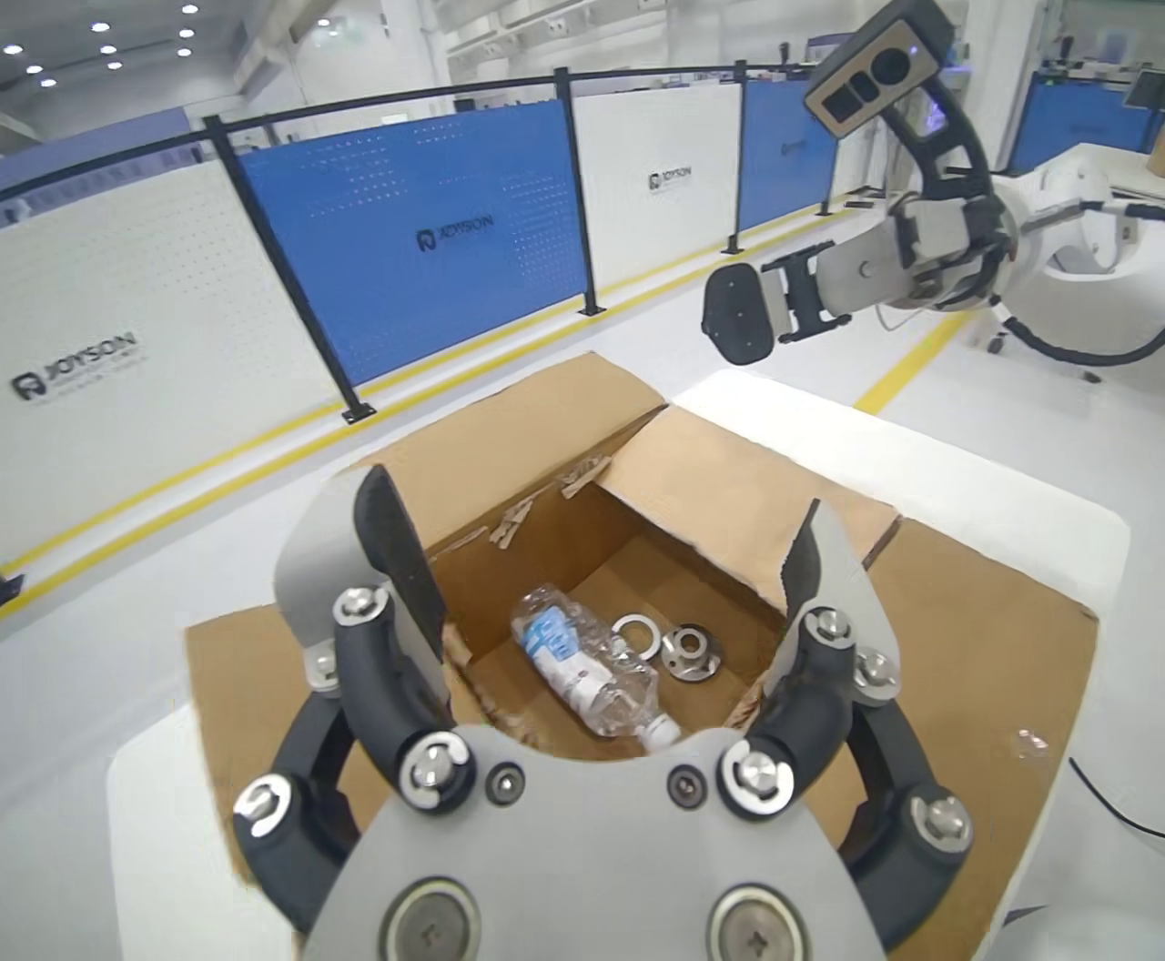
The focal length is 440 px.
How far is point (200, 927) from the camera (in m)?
0.29
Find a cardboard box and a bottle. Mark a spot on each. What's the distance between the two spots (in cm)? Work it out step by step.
Cardboard box: at (572, 479), depth ≈ 40.8 cm
Bottle: at (588, 665), depth ≈ 36.2 cm
Offset in the image plane ≈ 15.7 cm
Depth offset = 40.8 - 36.2 = 4.6 cm
Distance = sqrt(offset in the image plane^2 + depth offset^2) = sqrt(15.7^2 + 4.6^2) = 16.4 cm
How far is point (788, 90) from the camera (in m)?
2.75
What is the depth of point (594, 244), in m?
2.48
